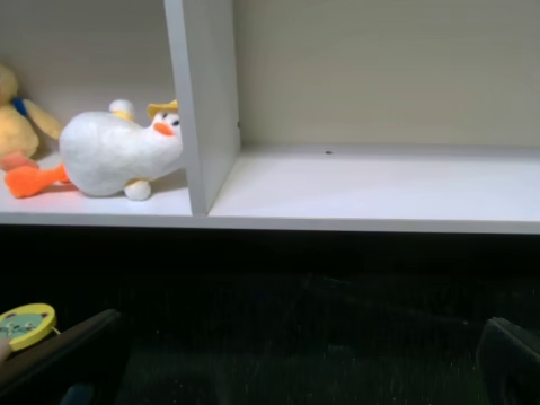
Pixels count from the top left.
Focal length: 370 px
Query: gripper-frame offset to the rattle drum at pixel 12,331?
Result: left: 0.236 metres, then down: 0.153 metres, then forward: 0.133 metres
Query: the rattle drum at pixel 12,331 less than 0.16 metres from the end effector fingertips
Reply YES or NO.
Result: NO
